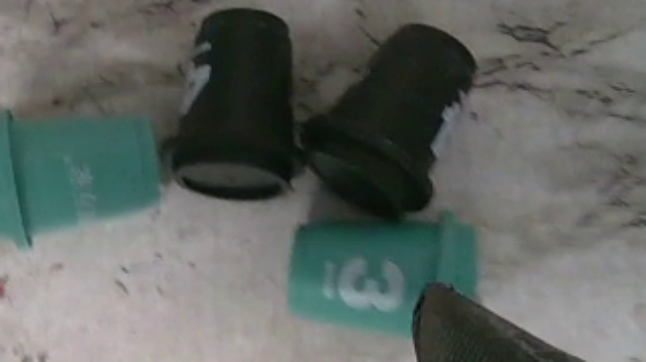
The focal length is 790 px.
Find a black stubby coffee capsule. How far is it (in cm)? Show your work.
Pixel: (375, 145)
Opposite edges: (339, 195), (470, 53)
Apparent size = sqrt((470 - 339)^2 + (195 - 53)^2) = 193 px
Real size ≈ 4.7 cm
Depth = focal length * real size / apparent size = 790 * 4.7 / 193 = 19.2 cm
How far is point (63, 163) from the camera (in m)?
0.192
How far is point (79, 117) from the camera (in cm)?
20.1
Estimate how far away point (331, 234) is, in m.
0.194
